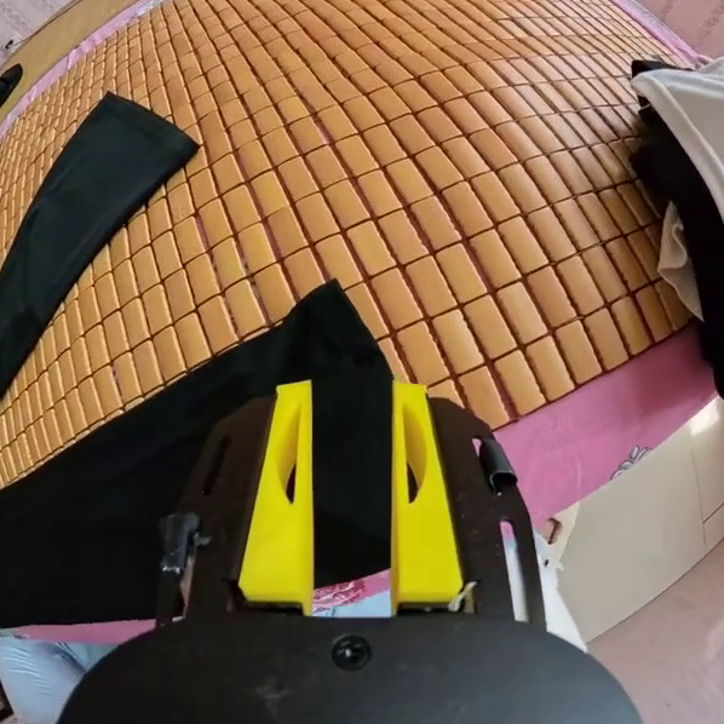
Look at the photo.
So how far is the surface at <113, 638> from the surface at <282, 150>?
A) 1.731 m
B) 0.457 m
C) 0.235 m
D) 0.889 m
B
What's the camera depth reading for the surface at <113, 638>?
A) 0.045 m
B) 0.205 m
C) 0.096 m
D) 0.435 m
B
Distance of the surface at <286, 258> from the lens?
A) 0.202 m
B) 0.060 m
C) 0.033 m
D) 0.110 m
A
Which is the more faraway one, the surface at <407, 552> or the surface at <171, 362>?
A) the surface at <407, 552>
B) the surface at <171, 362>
B
